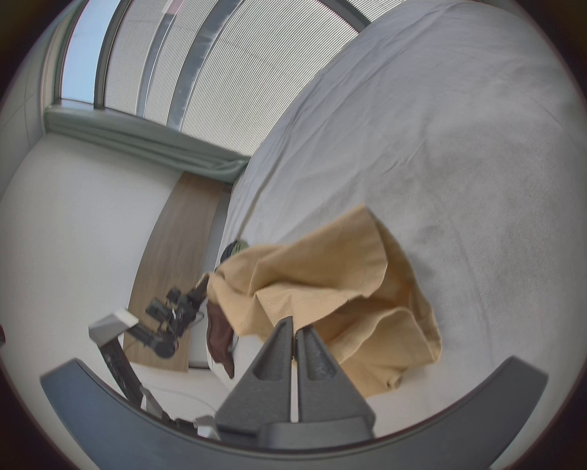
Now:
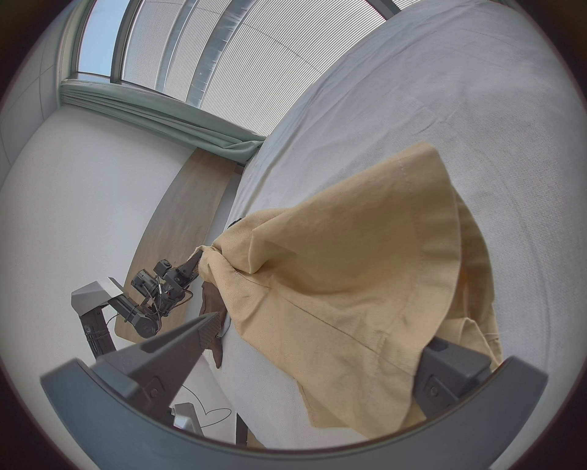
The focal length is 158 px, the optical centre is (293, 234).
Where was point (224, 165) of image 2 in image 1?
[212, 186]
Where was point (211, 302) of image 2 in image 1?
[218, 320]
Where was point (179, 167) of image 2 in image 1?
[169, 191]
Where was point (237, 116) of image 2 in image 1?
[221, 137]
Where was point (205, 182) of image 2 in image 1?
[196, 204]
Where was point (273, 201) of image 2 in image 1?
[266, 226]
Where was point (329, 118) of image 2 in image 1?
[310, 147]
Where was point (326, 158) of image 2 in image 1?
[310, 189]
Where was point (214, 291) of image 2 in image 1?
[219, 310]
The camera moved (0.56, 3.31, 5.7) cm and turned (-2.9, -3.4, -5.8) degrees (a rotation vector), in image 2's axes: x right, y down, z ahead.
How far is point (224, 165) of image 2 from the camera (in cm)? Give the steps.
In image 1: (212, 186)
Lens distortion: too large to triangulate
Depth ≈ 123.8 cm
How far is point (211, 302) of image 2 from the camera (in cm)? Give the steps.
In image 1: (218, 320)
Lens distortion: too large to triangulate
Depth ≈ 46.1 cm
